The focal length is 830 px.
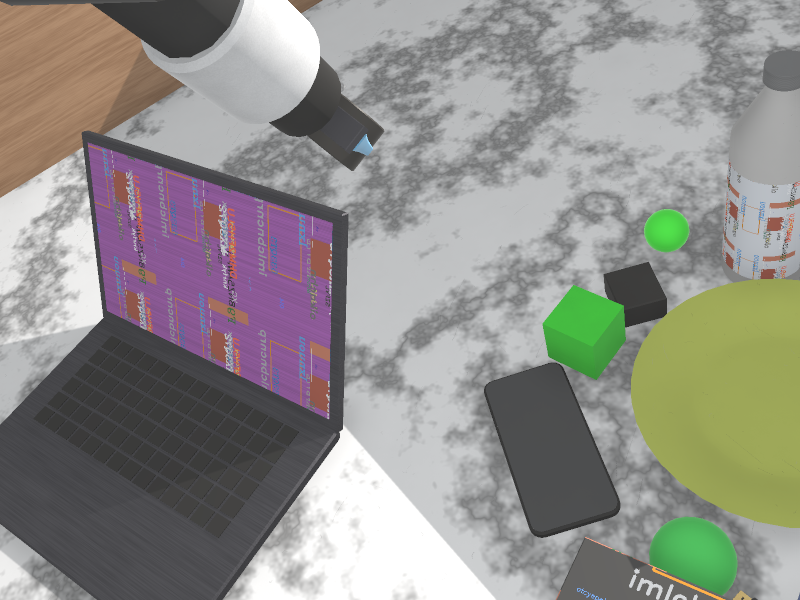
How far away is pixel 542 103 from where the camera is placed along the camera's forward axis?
958 mm

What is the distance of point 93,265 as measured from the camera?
968 mm

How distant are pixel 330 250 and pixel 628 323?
0.893ft

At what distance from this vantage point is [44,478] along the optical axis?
76.8cm

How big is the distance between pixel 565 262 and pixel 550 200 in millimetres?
88

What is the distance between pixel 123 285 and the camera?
84.6 cm

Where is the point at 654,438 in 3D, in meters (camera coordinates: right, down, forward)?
(0.195, 0.106, 0.638)

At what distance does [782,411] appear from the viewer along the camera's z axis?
644 millimetres

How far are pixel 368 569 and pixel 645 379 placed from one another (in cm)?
26.8

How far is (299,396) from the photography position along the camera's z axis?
2.414ft

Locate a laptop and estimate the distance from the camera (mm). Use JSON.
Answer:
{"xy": [183, 382], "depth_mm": 801}

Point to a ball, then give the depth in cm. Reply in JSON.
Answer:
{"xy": [695, 553], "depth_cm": 54.1}

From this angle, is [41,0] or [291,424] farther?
[291,424]

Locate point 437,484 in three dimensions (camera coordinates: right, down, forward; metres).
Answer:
(0.031, 0.151, 0.680)

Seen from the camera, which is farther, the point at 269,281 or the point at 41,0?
the point at 269,281

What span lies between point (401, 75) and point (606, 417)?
565 mm

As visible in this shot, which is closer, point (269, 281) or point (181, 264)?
point (269, 281)

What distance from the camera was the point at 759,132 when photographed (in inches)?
24.13

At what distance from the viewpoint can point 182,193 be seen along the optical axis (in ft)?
2.428
